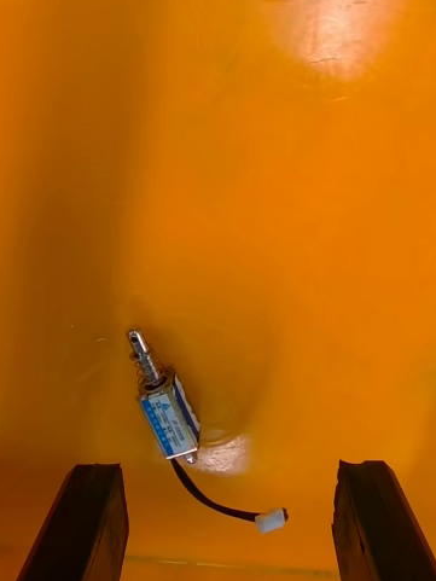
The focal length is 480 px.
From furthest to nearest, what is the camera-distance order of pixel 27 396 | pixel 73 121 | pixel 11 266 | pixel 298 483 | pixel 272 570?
pixel 272 570 > pixel 298 483 > pixel 27 396 > pixel 11 266 > pixel 73 121

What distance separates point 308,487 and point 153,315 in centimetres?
11.1

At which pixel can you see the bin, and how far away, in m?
(319, 122), 0.146 m

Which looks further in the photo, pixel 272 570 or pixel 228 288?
pixel 272 570

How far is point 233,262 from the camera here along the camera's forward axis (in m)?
0.167

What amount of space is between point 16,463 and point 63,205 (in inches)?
4.45

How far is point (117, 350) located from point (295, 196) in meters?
0.086

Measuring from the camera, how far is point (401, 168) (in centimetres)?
15.4

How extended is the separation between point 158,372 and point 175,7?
0.121 meters

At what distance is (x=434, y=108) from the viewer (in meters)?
0.146

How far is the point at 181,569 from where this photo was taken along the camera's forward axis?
0.233 m

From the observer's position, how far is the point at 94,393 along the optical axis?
18.8cm

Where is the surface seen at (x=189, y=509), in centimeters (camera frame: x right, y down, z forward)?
(-1.3, 9.7, 21.9)

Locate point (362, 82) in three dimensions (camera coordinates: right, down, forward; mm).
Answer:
(45, -65, 141)

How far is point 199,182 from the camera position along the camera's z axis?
0.153 metres

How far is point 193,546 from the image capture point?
23.0cm

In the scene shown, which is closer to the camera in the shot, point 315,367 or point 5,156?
point 5,156

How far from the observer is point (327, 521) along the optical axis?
0.750 feet
